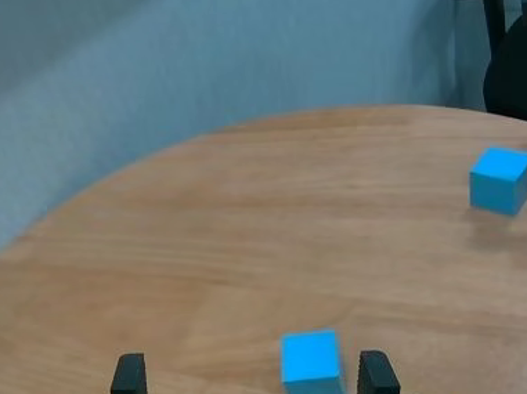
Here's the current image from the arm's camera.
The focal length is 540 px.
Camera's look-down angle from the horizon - 37 degrees
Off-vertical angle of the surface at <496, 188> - 1 degree
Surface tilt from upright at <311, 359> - 89 degrees
